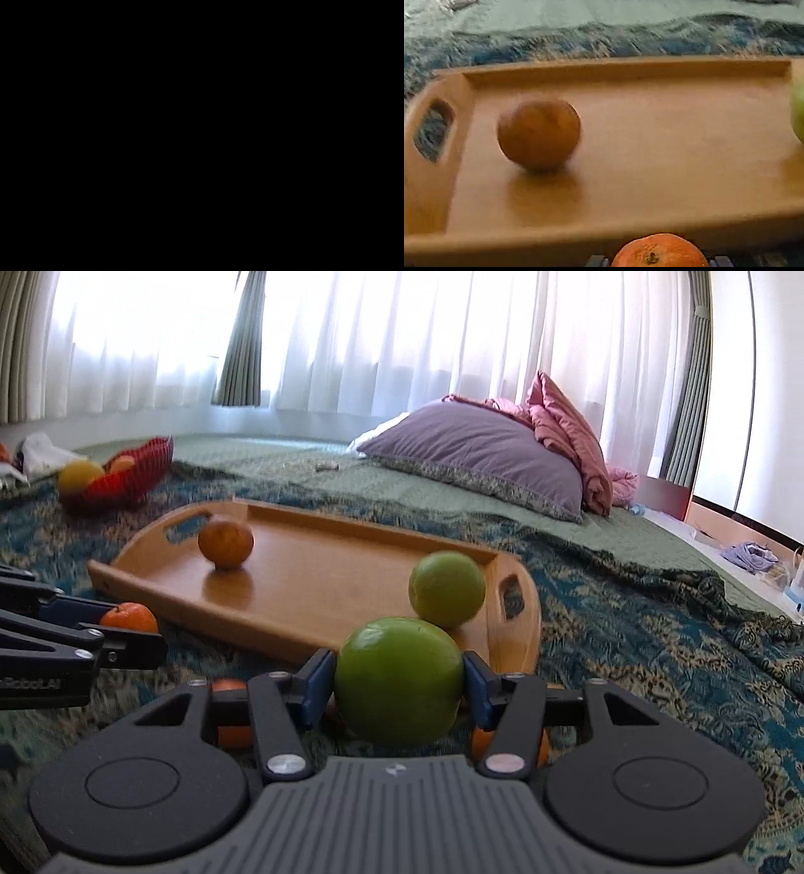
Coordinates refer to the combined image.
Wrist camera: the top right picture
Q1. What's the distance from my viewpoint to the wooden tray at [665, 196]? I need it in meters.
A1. 0.275 meters

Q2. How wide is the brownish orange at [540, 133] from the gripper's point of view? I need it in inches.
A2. 1.9 inches

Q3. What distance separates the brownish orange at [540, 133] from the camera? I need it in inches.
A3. 10.2 inches

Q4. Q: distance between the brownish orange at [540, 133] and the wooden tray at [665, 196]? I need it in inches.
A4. 3.1 inches

